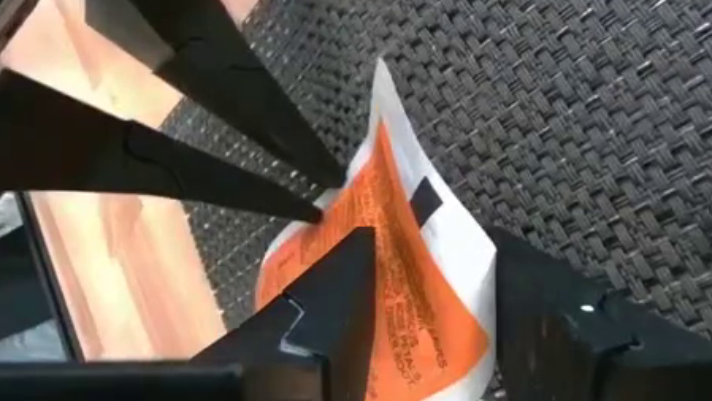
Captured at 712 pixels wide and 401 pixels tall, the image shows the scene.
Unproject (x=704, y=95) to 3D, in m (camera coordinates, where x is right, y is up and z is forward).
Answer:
(0.055, 0.016, 0.077)

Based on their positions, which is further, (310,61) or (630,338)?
(310,61)

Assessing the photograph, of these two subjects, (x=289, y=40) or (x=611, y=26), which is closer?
(x=611, y=26)

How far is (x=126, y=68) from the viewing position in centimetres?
20.1

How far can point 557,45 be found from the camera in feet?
0.30

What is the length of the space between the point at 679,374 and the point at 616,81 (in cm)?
5.4

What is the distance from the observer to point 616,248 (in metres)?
0.09

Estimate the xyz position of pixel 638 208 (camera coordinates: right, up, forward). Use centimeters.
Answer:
(4.8, -0.1, 8.5)

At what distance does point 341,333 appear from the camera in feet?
0.22

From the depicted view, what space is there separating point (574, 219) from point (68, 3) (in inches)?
9.33

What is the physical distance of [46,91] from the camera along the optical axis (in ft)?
0.29

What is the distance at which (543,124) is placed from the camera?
0.10 meters

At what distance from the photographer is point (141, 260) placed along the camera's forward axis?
0.20m

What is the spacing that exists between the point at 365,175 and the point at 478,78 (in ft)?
0.12

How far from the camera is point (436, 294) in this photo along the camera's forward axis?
4.17 inches

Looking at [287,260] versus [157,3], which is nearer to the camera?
[157,3]

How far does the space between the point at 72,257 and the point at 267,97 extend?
18.2cm

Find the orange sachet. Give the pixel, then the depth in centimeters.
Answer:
(389, 282), 11.5 centimeters
